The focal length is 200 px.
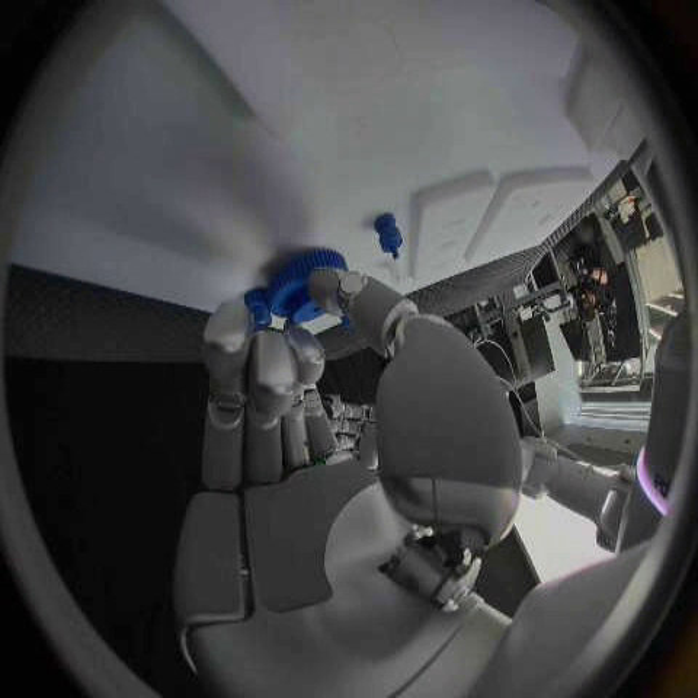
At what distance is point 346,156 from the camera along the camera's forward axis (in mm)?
65

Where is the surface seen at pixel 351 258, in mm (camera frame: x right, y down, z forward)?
(6, -54, 140)

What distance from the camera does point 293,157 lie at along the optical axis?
0.06 m

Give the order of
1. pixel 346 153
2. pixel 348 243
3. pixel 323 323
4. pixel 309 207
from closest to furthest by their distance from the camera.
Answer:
pixel 346 153
pixel 309 207
pixel 348 243
pixel 323 323

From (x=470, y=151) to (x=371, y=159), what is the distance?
0.173 ft

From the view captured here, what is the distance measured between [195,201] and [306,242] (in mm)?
64

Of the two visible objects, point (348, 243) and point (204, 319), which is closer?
point (348, 243)

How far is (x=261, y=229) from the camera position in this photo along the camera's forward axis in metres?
0.09

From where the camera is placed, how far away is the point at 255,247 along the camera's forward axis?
0.318 feet

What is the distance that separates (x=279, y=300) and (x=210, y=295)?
0.05 m

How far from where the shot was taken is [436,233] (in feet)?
0.41

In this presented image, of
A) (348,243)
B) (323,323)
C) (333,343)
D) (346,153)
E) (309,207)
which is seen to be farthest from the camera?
(333,343)

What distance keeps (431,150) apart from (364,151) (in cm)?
3.2

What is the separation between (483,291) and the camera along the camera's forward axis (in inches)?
16.30

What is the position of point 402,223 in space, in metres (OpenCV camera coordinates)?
(0.038, -0.066, 0.115)

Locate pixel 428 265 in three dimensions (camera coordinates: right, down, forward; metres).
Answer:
(0.084, -0.066, 0.177)

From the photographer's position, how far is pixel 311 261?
113 mm

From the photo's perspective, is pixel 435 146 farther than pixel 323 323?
No

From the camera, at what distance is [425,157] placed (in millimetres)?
70

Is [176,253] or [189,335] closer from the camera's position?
[176,253]

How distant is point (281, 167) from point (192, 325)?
0.489 feet

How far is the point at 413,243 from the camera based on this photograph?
13.6cm
